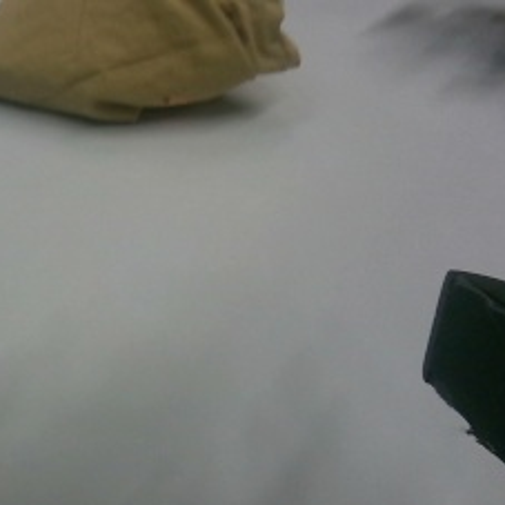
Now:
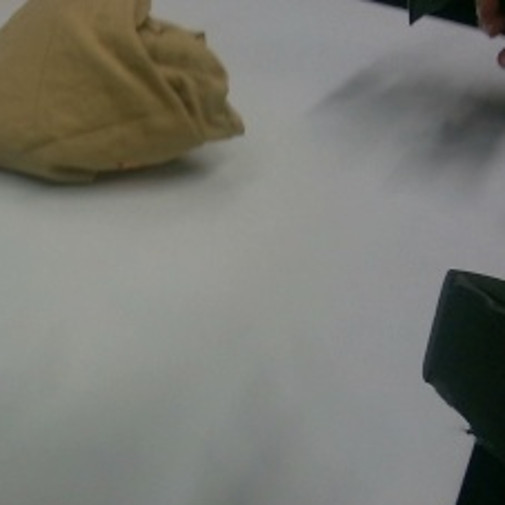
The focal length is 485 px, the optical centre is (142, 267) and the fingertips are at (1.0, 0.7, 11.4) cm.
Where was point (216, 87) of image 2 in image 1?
[271, 12]
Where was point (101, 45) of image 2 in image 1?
out of view
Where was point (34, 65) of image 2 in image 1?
out of view
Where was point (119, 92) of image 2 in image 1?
[166, 19]
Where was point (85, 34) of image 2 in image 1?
out of view
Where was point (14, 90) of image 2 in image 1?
[56, 21]
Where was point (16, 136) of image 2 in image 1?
[57, 70]
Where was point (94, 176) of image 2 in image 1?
[139, 114]
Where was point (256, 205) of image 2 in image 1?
[311, 141]
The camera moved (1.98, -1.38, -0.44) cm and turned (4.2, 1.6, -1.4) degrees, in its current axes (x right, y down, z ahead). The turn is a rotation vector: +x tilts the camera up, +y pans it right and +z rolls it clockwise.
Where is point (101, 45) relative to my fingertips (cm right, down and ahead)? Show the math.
In image 1: out of view, so can't triangulate
Estimated depth ≈ 25.3 cm
Right of the camera = (x − centre x) × depth ÷ focal length = (101 − 142) × 25.3 ÷ 485 = -2.1 cm
Down from the camera = (y − centre y) × depth ÷ focal length = (45 − 267) × 25.3 ÷ 485 = -11.6 cm
From the fingertips = (right, down, depth) − fingertips = (-2.1, -11.6, 25.3) − (1.0, 0.7, 11.4) = (-3.1, -12.3, 13.9) cm
Between the fingers? no
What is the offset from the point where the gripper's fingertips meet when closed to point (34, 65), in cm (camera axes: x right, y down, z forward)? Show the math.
In image 1: out of view, so can't triangulate
Estimated depth ≈ 26.0 cm
Right of the camera = (x − centre x) × depth ÷ focal length = (34 − 142) × 26.0 ÷ 485 = -5.8 cm
Down from the camera = (y − centre y) × depth ÷ focal length = (65 − 267) × 26.0 ÷ 485 = -10.8 cm
From the fingertips = (right, down, depth) − fingertips = (-5.8, -10.8, 26.0) − (1.0, 0.7, 11.4) = (-6.8, -11.5, 14.6) cm
Between the fingers? no
